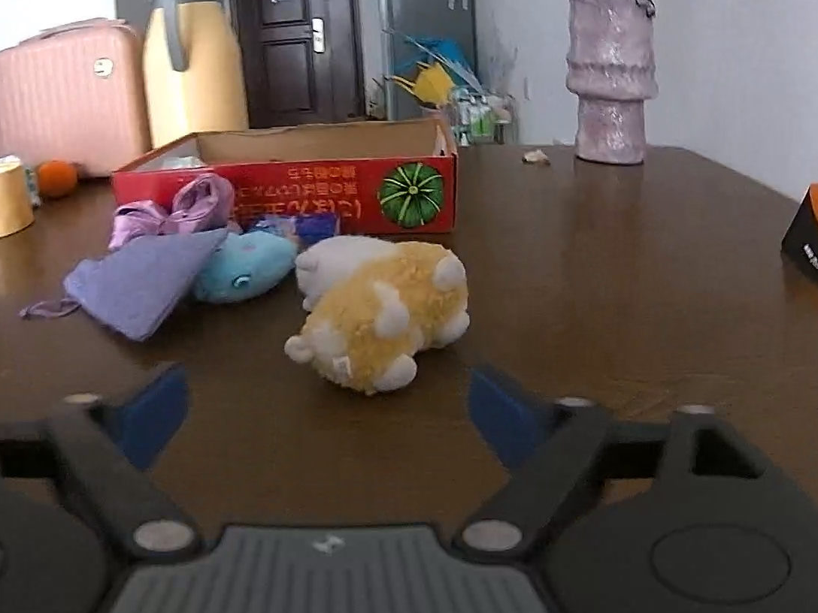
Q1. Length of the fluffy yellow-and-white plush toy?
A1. Approx. 9.5 centimeters

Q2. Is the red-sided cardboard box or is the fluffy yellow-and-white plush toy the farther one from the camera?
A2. The red-sided cardboard box

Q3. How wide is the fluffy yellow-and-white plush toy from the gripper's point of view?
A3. Approx. 5.3 centimeters

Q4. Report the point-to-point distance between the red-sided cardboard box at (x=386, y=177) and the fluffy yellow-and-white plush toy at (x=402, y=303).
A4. Approx. 21.6 centimeters

